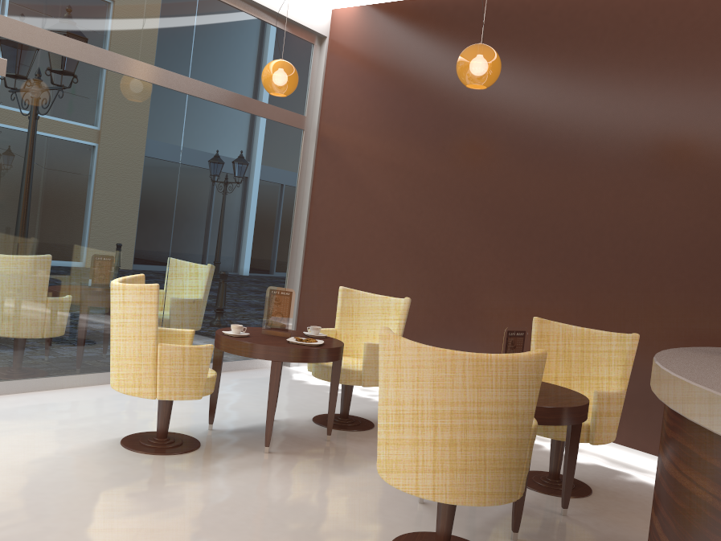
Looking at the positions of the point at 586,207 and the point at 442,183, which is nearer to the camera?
the point at 586,207

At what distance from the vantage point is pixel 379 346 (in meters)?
3.15

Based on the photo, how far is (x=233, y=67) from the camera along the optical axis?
6.60m

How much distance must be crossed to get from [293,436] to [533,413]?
236cm

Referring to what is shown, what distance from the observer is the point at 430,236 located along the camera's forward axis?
6.63m

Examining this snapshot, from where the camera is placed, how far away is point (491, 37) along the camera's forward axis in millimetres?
6317

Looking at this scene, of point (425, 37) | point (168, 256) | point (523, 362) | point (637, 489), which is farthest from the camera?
point (425, 37)

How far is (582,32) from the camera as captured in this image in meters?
5.74

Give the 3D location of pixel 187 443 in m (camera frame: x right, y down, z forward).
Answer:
(-1.08, 1.08, 4.51)

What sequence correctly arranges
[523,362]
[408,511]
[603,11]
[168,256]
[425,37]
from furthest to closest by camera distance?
[425,37] → [168,256] → [603,11] → [408,511] → [523,362]

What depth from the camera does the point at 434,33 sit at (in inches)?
264

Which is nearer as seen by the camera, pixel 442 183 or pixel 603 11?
pixel 603 11

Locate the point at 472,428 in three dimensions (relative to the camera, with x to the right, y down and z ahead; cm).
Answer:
(45, 64, 288)

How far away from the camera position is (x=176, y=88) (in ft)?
20.0

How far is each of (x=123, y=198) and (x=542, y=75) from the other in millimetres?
3625

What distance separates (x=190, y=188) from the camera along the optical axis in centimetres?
636

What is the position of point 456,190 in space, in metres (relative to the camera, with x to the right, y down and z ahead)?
(0.88, -0.73, 6.47)

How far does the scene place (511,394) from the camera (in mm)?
2885

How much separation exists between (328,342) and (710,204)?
9.25ft

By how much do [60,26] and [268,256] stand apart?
2880 millimetres

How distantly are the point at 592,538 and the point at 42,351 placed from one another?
4.07 m

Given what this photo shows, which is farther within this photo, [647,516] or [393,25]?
[393,25]

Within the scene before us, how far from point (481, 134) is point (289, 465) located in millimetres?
3475
